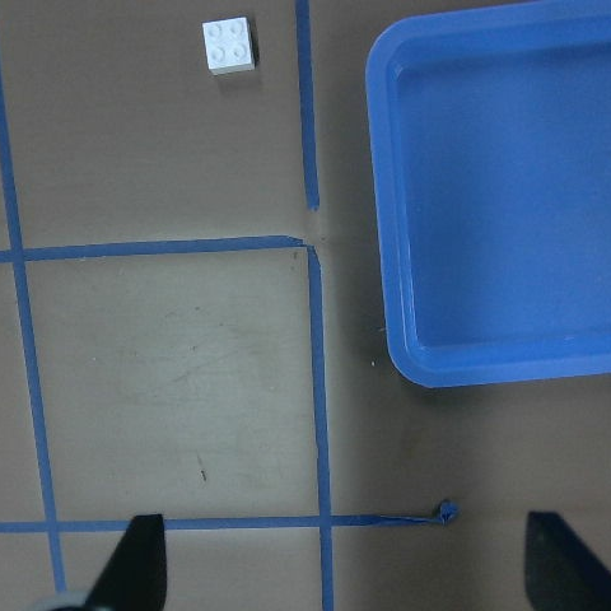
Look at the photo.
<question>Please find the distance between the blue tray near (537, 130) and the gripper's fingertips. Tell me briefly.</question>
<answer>About 379 millimetres straight-line.</answer>
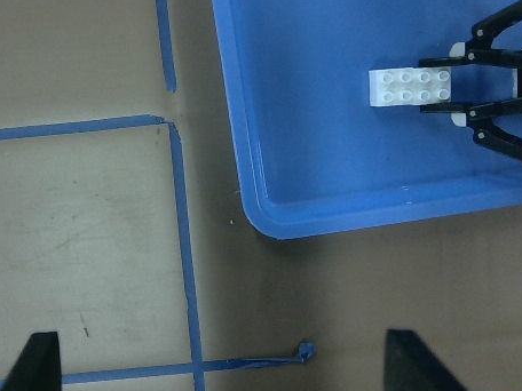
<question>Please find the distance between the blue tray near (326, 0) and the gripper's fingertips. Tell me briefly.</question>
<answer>About 383 millimetres straight-line.</answer>
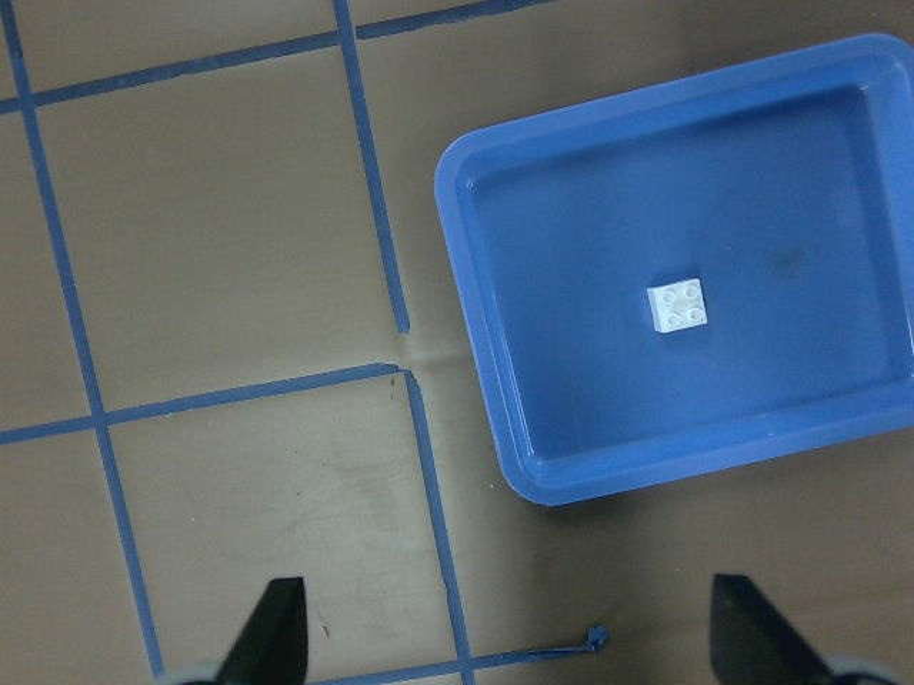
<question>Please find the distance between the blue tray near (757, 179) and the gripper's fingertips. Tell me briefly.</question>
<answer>About 409 millimetres straight-line.</answer>
